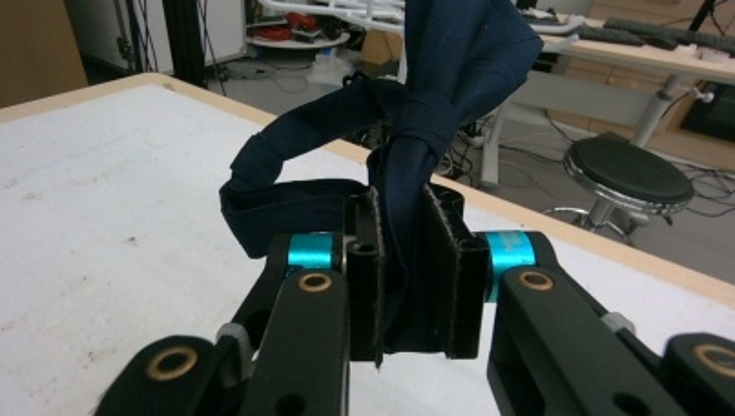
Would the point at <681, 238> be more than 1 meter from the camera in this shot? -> yes
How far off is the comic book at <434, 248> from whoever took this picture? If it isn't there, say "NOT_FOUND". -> NOT_FOUND
